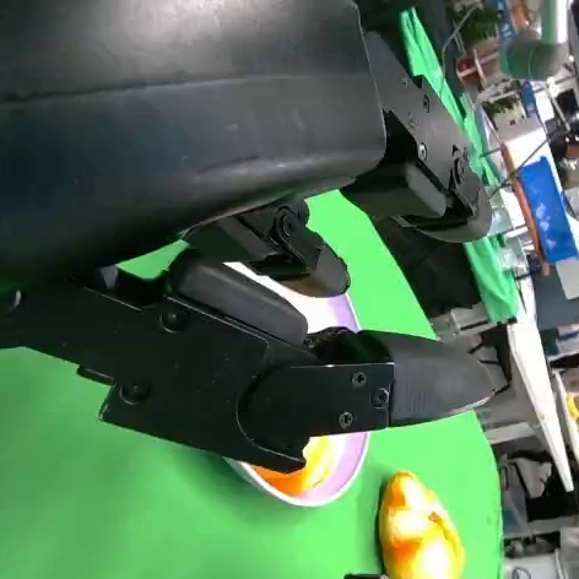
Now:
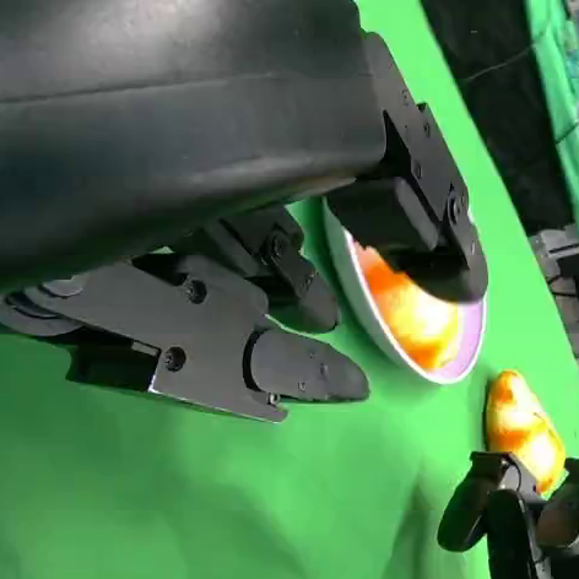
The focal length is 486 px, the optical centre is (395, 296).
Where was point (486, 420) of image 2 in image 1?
[379, 527]
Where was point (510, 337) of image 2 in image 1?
[409, 431]
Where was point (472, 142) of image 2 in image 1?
[368, 237]
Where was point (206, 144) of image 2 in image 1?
on the gripper
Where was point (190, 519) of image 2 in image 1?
out of view
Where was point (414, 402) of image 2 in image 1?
[287, 527]
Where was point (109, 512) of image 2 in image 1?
out of view
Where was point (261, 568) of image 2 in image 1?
out of view
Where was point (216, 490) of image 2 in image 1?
out of view
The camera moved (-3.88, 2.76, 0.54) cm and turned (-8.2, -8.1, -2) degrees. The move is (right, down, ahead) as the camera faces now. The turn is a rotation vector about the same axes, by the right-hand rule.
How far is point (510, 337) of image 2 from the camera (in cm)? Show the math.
Match in image 1: (409, 431)
Lens distortion: small
With the camera's turn undone = (409, 431) rotated by (8.2, 8.1, 2) degrees = (474, 361)
Parallax in x = 474 - 510 = -36 px
Pixels from centre = 474 - 395 = 79 px
Depth = (focal length × move right - pixels from centre × move ahead) / parallax = (486 × (-3.88) - 79 × 0.54) / (-36) = (-1885.68 - 42.66) / (-36) = -1928.34 / (-36) = 53.6 cm
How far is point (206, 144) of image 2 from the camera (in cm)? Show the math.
Match in image 1: it moves with the camera, so can't triangulate
Depth ≈ 6.4 cm
